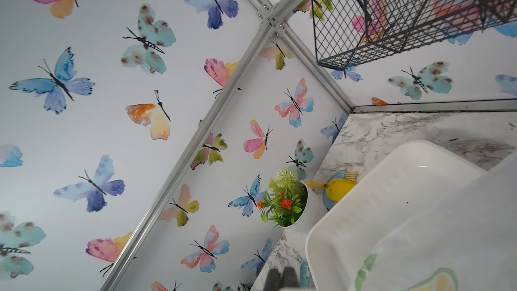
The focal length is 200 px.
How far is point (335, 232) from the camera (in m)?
0.517
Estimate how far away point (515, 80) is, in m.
0.378
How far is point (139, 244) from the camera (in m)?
0.542
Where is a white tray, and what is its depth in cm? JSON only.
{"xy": [420, 173], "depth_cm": 44.4}
